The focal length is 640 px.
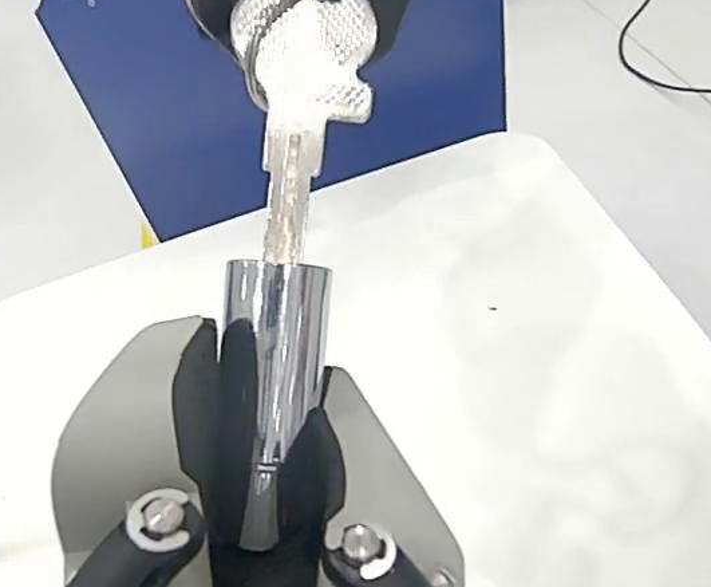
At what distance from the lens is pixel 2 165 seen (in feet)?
7.160

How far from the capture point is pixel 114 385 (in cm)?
10.3

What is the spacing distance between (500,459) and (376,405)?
0.310 ft

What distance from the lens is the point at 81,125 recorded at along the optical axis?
2.235 metres

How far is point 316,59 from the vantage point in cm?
13.1

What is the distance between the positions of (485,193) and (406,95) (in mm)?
153

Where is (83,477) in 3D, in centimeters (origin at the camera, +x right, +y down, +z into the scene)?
(-4.1, 2.8, 9.0)

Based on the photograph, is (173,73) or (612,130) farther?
(612,130)

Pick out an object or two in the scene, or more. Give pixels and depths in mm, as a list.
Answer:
- chrome lock cylinder (275, 386): 108 mm
- blue cabinet (118, 14): 580 mm
- silver key (308, 40): 132 mm

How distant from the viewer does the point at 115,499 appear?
0.089 metres

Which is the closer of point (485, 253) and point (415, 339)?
point (415, 339)

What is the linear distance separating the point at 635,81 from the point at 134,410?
1.899 m

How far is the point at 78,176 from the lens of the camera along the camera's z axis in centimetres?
200.7

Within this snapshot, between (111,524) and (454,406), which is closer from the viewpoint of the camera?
(111,524)

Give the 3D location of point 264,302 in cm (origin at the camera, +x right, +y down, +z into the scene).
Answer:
(-1.5, 0.1, 10.8)

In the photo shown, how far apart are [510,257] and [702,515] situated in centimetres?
24.1

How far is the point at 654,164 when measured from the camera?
1.540 meters

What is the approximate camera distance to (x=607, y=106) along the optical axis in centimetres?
171.8
